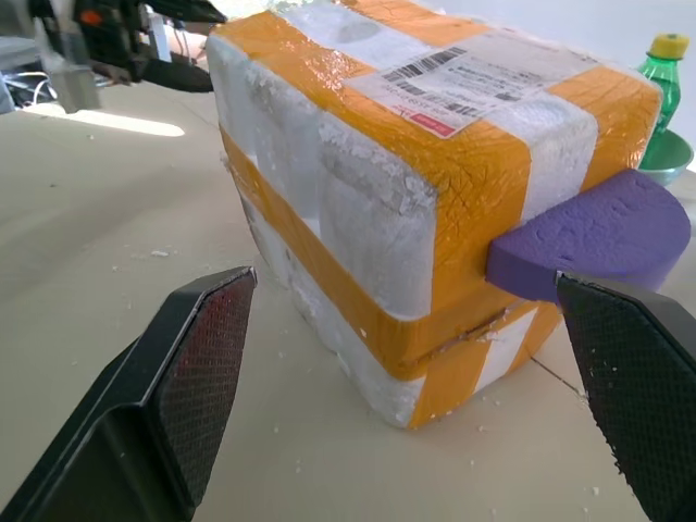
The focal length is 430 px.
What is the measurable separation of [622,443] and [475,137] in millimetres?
99

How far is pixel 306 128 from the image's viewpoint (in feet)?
0.574

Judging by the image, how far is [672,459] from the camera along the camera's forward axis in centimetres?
6.3

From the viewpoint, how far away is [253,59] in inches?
8.26

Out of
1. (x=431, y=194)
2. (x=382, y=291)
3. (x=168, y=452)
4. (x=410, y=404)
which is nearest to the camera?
(x=168, y=452)

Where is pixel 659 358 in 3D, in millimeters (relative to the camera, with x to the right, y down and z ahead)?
(49, 15, 66)

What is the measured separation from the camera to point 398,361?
0.200 meters

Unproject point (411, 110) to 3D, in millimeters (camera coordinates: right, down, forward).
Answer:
(25, -55, 156)

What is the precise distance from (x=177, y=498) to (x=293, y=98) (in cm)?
15.4

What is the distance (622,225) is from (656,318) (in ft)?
0.361

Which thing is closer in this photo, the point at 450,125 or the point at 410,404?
the point at 450,125

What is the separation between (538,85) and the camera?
169 millimetres

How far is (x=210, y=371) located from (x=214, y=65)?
0.219 metres

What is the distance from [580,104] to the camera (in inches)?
6.18

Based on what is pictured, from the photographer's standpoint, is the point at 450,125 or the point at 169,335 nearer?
the point at 169,335

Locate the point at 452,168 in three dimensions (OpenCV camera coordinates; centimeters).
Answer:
(3.4, -2.9, 13.2)

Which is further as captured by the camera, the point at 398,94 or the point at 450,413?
the point at 450,413

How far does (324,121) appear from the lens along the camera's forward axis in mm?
163

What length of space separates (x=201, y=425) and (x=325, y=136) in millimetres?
119

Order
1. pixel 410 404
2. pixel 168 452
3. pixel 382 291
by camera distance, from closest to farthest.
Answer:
pixel 168 452 < pixel 382 291 < pixel 410 404

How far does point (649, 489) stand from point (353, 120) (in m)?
0.131

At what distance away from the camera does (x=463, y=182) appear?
133mm

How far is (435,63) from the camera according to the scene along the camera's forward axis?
0.189 meters
